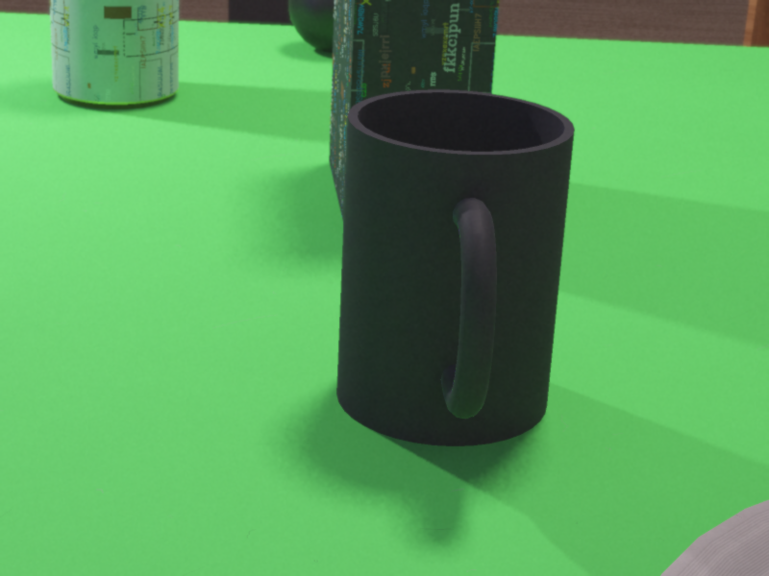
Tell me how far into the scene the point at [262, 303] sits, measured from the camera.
Along the camera's viewing axis, the point at [262, 303] is 56.5 cm out.
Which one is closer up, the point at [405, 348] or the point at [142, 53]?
In the comparison between the point at [405, 348] and the point at [142, 53], the closer to the camera is the point at [405, 348].
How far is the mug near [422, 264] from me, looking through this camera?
Seen from the camera, the mug near [422, 264] lies at a depth of 44.8 cm.
